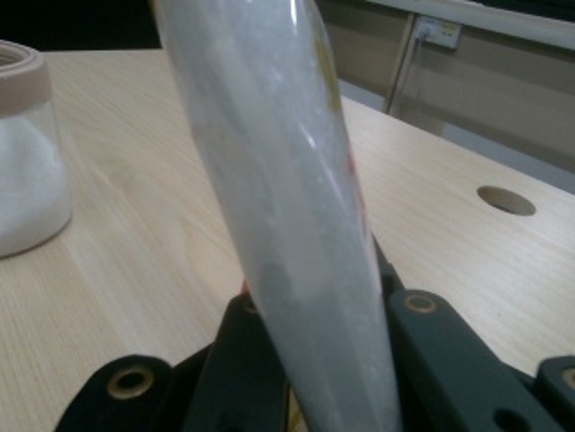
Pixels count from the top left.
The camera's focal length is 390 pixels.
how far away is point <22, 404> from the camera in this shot Roughly 14 centimetres
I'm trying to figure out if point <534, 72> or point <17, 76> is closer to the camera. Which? Point <17, 76>
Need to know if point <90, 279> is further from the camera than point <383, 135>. Nope
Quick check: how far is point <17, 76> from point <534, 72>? Roughly 127 centimetres
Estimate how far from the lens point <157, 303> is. Roughly 19 centimetres
